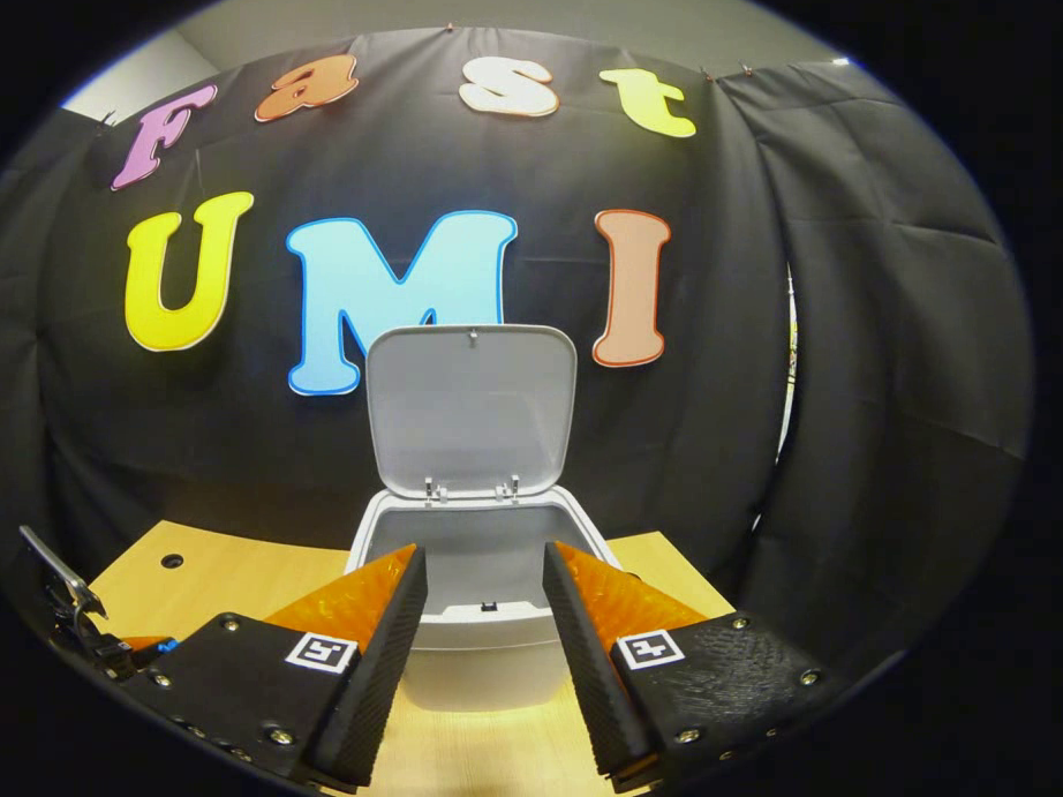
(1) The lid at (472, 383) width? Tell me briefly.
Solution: Something like 7.4 in.
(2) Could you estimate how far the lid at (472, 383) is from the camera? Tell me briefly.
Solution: Roughly 12.9 in from the viewpoint.
